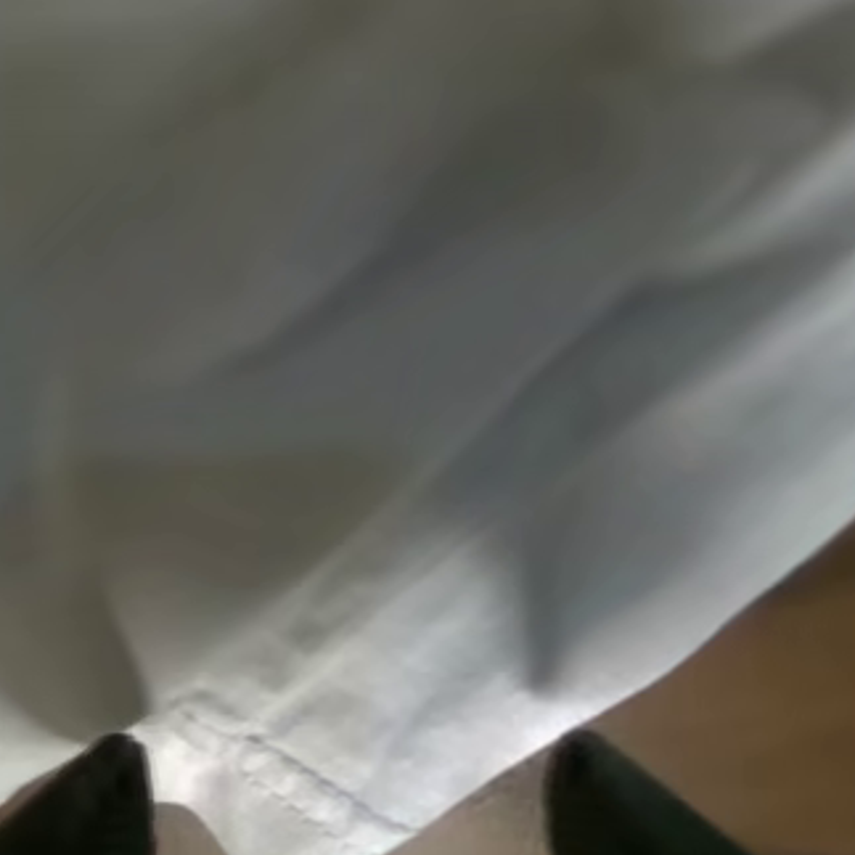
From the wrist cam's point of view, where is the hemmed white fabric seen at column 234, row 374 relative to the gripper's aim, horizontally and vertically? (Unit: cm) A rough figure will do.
The alignment correction needed for the hemmed white fabric in the gripper's frame is 1 cm left and 4 cm up.
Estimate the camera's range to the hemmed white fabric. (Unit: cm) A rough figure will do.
The hemmed white fabric sits 10 cm from the camera.
